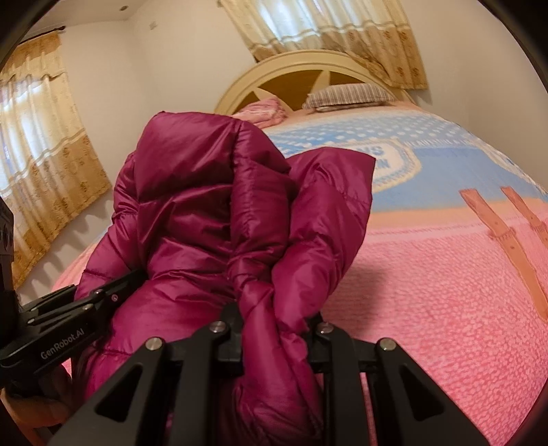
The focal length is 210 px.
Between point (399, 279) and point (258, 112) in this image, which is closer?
point (399, 279)

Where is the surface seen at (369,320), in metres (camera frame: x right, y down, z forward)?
(0.081, 0.069, 0.145)

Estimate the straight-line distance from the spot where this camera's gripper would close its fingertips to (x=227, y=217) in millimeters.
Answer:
54

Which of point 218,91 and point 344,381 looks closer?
point 344,381

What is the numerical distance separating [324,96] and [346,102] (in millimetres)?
148

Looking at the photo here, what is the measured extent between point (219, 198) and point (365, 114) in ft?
3.326

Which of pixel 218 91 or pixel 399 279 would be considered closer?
pixel 399 279

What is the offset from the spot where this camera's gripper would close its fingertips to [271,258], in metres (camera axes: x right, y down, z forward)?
(0.001, -0.024, -0.023)

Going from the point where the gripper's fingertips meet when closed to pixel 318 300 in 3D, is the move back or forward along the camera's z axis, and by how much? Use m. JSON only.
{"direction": "back", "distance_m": 0.041}

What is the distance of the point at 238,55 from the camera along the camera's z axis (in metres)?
1.249

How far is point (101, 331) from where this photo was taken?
0.324 ft

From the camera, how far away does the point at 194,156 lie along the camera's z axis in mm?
115

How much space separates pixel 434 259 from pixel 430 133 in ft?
1.763

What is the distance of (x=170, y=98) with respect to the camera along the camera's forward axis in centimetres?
161.7

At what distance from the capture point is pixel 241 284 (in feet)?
0.320

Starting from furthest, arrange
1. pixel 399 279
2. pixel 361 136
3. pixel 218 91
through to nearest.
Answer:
1. pixel 218 91
2. pixel 361 136
3. pixel 399 279

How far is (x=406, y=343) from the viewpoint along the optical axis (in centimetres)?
11.7

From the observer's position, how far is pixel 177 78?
4.792 ft

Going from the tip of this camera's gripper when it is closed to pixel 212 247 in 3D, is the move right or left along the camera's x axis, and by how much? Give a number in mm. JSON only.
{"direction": "left", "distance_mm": 36}

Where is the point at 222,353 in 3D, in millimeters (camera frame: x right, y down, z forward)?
(-17, 44, 69)

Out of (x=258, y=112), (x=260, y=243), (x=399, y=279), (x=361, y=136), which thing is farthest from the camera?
(x=258, y=112)

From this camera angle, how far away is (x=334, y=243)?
10.3cm

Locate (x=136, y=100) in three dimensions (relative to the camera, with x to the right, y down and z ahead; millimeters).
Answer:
(-1293, -1319, 1452)

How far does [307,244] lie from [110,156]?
191.2 centimetres

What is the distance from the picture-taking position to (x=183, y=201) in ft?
0.402

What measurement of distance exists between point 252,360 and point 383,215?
242 mm

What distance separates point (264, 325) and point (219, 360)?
23 millimetres
